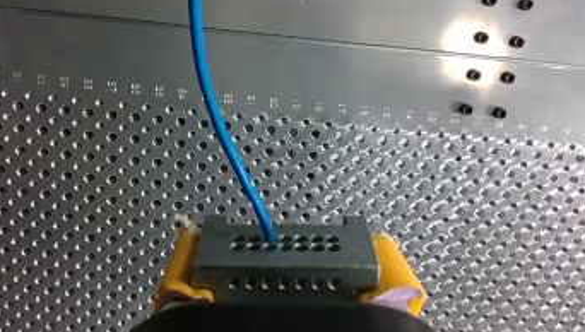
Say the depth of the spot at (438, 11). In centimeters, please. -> About 42.8 centimeters from the camera.
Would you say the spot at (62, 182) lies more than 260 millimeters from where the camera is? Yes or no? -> Yes.
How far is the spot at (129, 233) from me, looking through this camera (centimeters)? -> The depth is 46.9 centimeters.
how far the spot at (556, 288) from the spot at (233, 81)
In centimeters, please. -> About 36.9 centimeters.
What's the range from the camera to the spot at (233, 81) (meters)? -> The depth is 0.436 meters.
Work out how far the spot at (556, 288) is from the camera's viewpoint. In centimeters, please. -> Depth: 50.9 centimeters.
